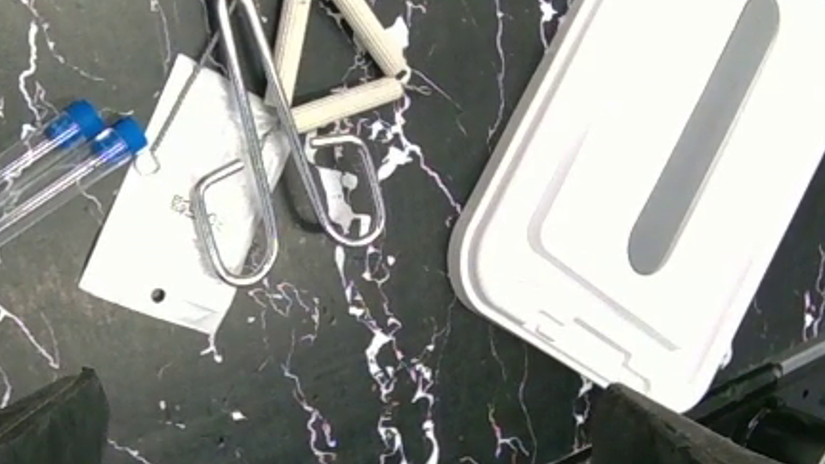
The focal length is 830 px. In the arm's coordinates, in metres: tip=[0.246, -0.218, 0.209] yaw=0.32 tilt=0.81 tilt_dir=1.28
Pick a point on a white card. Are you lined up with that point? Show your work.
White card: pixel (148, 274)
Spot straight below the gripper: (83, 235)
Error right in the image: about 0.023 m
Error up in the image: about -0.017 m
Image right, in the arm's axes = (cos(yaw), sin(yaw)) = (cos(0.32), sin(0.32)) = (0.949, 0.315)
Image up, in the arm's axes = (-sin(yaw), cos(yaw)) = (-0.315, 0.949)
Move = error right * image right + error up * image up = 0.023 * (0.949, 0.315) + (-0.017) * (-0.315, 0.949) = (0.027, -0.009) m
Goal = tip + move = (0.246, -0.218) + (0.027, -0.009) = (0.273, -0.227) m
Length of the move = sqrt(0.027^2 + (-0.009)^2) = 0.028 m
Lined up (within 0.02 m)? 0.028 >= 0.02, so no
